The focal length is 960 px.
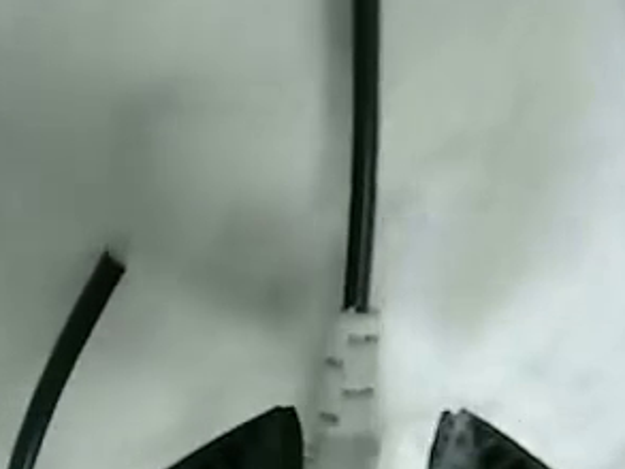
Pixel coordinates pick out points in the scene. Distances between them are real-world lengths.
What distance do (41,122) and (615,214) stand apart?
0.076 m

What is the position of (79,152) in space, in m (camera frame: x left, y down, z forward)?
(0.030, -0.010, 0.127)

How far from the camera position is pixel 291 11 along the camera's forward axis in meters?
0.122

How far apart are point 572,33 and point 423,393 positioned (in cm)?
5.3

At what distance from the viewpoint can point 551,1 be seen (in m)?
0.122

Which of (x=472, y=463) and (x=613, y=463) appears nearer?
(x=472, y=463)

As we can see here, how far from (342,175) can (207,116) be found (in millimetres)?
19

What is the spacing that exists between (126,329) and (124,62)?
1.39 inches

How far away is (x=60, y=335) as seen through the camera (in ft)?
0.426

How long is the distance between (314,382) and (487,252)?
0.100 feet

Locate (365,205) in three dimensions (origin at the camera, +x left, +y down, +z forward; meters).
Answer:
(-0.007, -0.004, 0.127)

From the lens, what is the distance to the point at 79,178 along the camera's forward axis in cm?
12.7

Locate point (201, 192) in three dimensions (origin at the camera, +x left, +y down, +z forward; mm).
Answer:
(14, -5, 128)

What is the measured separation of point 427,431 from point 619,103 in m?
0.053

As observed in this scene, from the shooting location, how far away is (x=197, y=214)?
12.9 cm

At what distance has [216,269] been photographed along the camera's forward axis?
131 millimetres

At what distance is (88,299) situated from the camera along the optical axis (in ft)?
0.424

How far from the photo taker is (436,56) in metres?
0.124

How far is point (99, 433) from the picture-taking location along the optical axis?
137 millimetres
